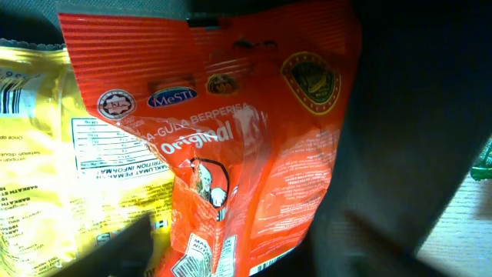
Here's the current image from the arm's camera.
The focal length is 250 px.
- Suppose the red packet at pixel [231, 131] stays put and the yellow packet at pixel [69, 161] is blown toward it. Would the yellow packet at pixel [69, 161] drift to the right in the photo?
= yes
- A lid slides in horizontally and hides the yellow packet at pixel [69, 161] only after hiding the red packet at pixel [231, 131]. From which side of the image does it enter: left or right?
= right
